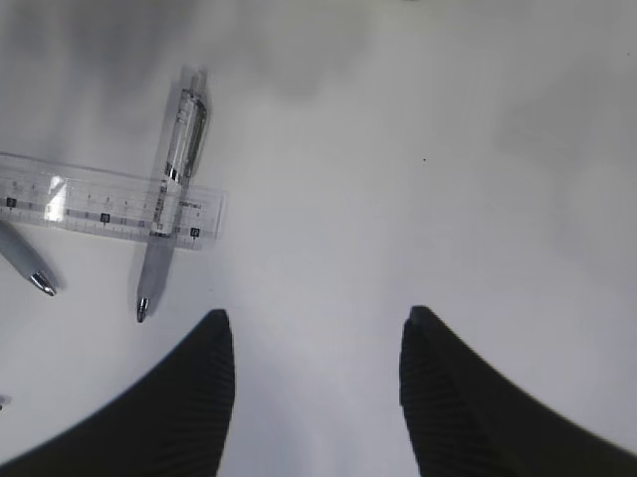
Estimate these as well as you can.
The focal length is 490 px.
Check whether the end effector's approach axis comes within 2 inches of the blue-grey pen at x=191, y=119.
nope

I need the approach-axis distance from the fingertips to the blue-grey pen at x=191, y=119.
about 7.1 inches

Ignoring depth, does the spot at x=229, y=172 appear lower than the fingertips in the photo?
nope

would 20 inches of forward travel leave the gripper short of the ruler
nope

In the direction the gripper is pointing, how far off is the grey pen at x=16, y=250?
about 6.0 inches

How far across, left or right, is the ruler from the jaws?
left: 4.9 inches

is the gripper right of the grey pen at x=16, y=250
yep

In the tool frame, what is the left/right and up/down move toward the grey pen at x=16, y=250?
left: 6.6 inches, then down: 2.3 inches

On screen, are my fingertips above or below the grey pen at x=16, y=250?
below

